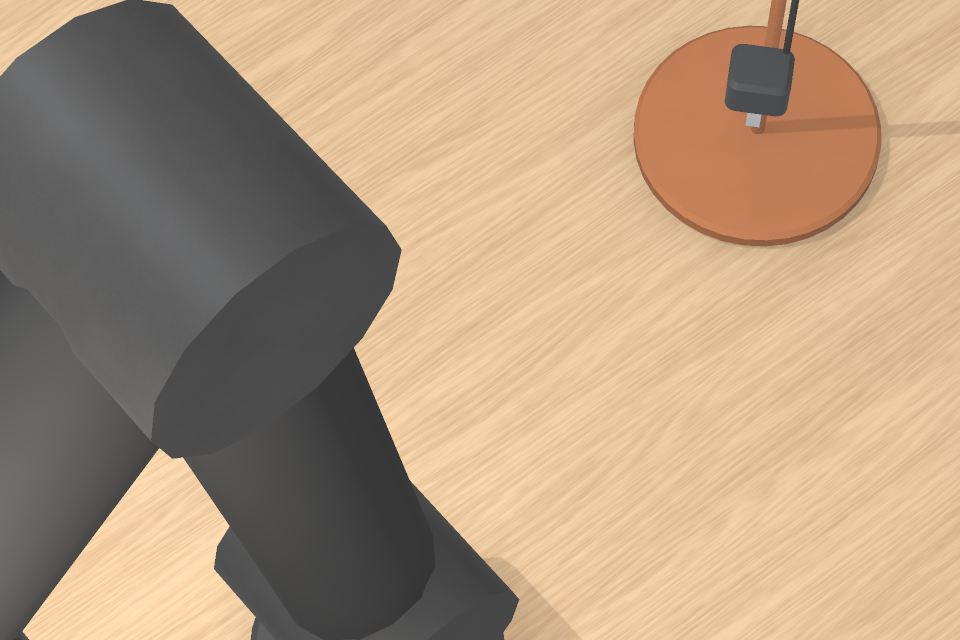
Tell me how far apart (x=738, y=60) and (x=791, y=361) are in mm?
393

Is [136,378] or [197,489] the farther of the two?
[197,489]

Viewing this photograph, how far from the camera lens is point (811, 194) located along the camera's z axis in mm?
1489

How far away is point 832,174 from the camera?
149.4 centimetres

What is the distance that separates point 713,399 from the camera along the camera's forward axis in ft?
4.748

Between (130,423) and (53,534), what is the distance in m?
0.056

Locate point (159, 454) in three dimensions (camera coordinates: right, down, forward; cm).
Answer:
(-18.5, 7.8, 143.8)

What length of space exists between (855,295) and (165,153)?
755 mm

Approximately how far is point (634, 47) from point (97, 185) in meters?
0.799

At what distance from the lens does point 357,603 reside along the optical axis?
1149 mm

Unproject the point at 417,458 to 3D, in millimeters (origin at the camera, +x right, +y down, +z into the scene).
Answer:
(-36, 80, 1434)

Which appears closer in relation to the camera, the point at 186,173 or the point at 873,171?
the point at 186,173

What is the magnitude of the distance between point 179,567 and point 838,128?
475mm

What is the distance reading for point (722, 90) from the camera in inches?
59.88

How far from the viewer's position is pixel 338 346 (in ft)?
2.816

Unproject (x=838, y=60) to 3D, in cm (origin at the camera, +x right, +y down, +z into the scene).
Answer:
(22.0, -15.9, 152.9)

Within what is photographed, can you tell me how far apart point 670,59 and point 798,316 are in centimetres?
18.4

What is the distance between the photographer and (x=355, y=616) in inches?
45.91

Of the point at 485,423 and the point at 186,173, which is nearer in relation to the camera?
the point at 186,173

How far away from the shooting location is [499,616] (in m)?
1.253

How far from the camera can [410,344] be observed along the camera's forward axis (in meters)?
1.466
